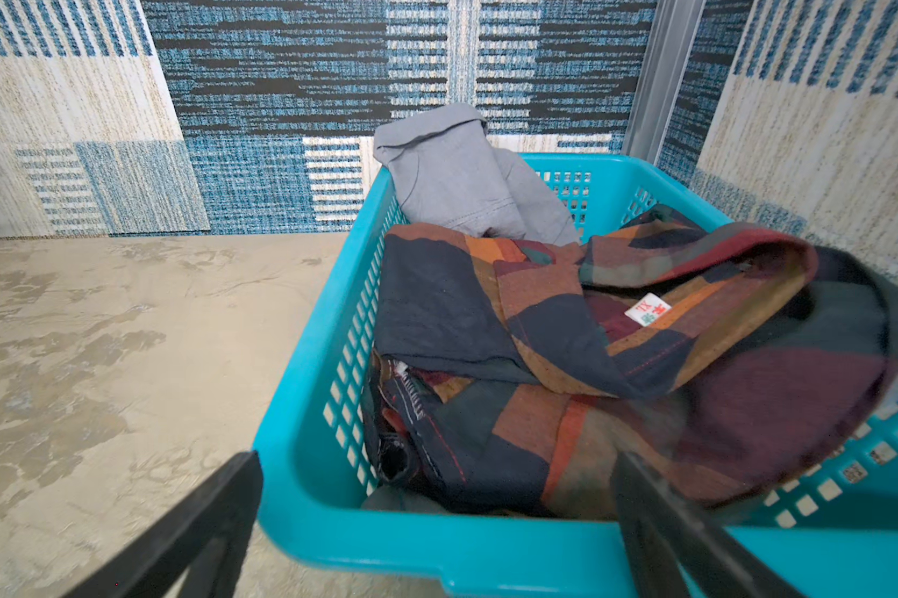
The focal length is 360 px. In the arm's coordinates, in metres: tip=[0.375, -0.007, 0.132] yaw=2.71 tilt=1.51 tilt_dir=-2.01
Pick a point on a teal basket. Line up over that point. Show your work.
Teal basket: at (429, 550)
Going straight down, the gripper lands at: (432, 509)
Gap right in the picture ≈ -0.001 m
Gap up in the picture ≈ -0.009 m
Picture right, in the arm's axes = (cos(yaw), sin(yaw)) = (cos(2.71), sin(2.71)) = (-0.908, 0.418)
Picture up, in the arm's axes = (-sin(yaw), cos(yaw)) = (-0.418, -0.908)
Move = gap right × picture right + gap up × picture up = -0.001 × (-0.908, 0.418) + (-0.009) × (-0.418, -0.908) = (0.005, 0.008) m
Target = tip + move = (0.375, -0.007) + (0.005, 0.008) = (0.380, 0.001) m
Length of the move = √(0.005² + 0.008²) = 0.009 m
Lined up to begin with (within 0.02 m)? 0.009 < 0.02, so yes
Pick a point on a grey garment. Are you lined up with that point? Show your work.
Grey garment: at (462, 182)
Going straight down, the gripper lands at: (432, 509)
Gap right in the picture ≈ 0.030 m
Gap up in the picture ≈ 0.280 m
Picture right, in the arm's axes = (cos(yaw), sin(yaw)) = (cos(2.71), sin(2.71)) = (-0.908, 0.418)
Picture up, in the arm's axes = (-sin(yaw), cos(yaw)) = (-0.418, -0.908)
Move = gap right × picture right + gap up × picture up = 0.030 × (-0.908, 0.418) + 0.280 × (-0.418, -0.908) = (-0.144, -0.242) m
Target = tip + move = (0.375, -0.007) + (-0.144, -0.242) = (0.231, -0.249) m
Length of the move = √((-0.144)² + (-0.242)²) = 0.282 m
Lined up (within 0.02 m)? 0.282 ≥ 0.02, so no
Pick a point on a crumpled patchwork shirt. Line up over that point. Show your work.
Crumpled patchwork shirt: at (624, 355)
Going straight down, the gripper lands at: (432, 509)
Gap right in the picture ≈ 0.092 m
Gap up in the picture ≈ 0.074 m
Picture right, in the arm's axes = (cos(yaw), sin(yaw)) = (cos(2.71), sin(2.71)) = (-0.908, 0.418)
Picture up, in the arm's axes = (-sin(yaw), cos(yaw)) = (-0.418, -0.908)
Move = gap right × picture right + gap up × picture up = 0.092 × (-0.908, 0.418) + 0.074 × (-0.418, -0.908) = (-0.114, -0.029) m
Target = tip + move = (0.375, -0.007) + (-0.114, -0.029) = (0.261, -0.036) m
Length of the move = √((-0.114)² + (-0.029)²) = 0.118 m
Lined up to begin with (within 0.02 m)? 0.118 ≥ 0.02, so no
